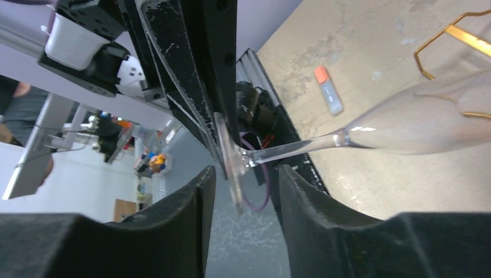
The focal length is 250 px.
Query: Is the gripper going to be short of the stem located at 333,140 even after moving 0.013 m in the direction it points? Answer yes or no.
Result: yes
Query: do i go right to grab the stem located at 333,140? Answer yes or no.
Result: yes
